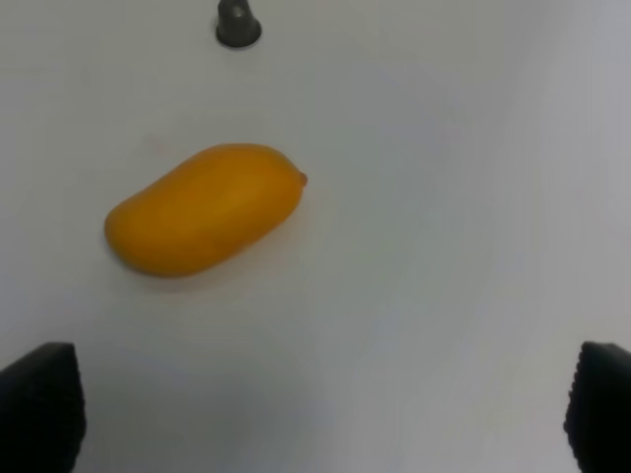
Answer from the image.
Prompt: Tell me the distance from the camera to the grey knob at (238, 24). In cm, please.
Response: Close to 44.5 cm.

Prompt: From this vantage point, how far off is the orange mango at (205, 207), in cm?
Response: Approximately 34.0 cm.

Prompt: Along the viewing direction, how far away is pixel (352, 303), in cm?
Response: I'd estimate 36.5 cm.

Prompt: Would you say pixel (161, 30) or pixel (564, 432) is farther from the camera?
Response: Pixel (161, 30) lies farther out.

